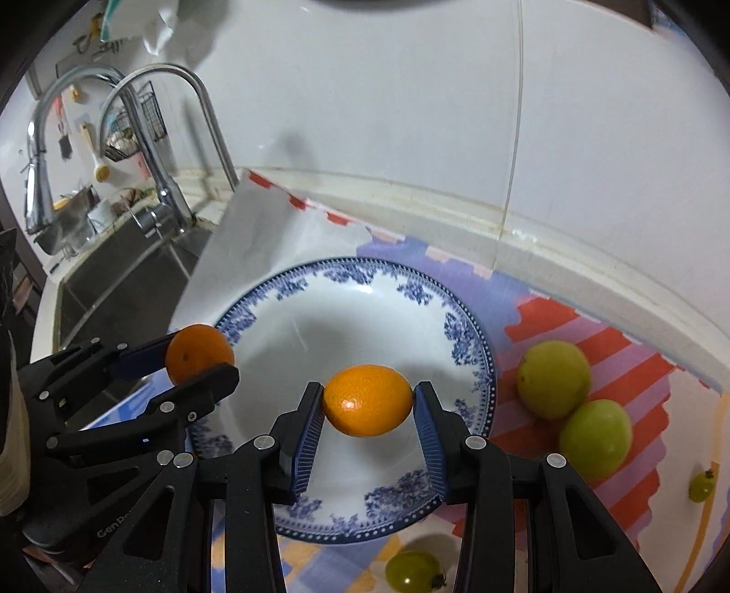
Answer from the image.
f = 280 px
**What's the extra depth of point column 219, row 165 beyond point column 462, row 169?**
about 7.6 inches

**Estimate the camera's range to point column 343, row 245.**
about 10.4 inches

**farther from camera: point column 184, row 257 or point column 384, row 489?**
point column 184, row 257

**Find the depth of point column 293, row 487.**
about 2.5 inches

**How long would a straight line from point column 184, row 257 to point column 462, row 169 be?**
about 15.7 inches

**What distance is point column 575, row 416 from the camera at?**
about 4.7 inches

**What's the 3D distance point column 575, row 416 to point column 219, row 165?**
about 22.0 inches

